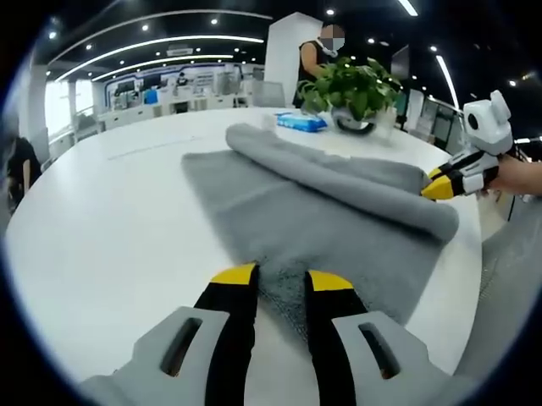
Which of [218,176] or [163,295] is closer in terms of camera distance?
[163,295]

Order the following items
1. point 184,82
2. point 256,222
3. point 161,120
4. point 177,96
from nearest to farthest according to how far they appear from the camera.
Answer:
point 256,222 → point 161,120 → point 177,96 → point 184,82

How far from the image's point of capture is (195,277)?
110 mm

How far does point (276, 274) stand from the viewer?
11.8cm

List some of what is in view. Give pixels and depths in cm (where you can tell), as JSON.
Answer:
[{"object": "blue packet", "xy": [300, 123], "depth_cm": 52.9}, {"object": "potted green plant", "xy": [351, 90], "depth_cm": 48.1}, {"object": "grey towel", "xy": [305, 212], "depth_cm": 17.5}, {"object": "round white table", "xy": [110, 228]}]

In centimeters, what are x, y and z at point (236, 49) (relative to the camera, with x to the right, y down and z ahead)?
(-132.8, -472.2, 421.2)

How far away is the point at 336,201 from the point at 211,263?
142 mm

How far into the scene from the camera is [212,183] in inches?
8.46

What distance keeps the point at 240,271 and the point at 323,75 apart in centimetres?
68.9

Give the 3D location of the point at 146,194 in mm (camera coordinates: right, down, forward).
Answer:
(-168, -3, 184)

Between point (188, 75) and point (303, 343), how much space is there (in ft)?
20.900

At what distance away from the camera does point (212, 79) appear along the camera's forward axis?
4639 mm

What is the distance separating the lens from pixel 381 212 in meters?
0.165

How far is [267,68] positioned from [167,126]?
3.828m

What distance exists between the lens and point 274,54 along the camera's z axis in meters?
2.981

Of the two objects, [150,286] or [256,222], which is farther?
[256,222]

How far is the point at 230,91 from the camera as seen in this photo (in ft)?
9.487

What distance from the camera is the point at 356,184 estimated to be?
17.7 cm
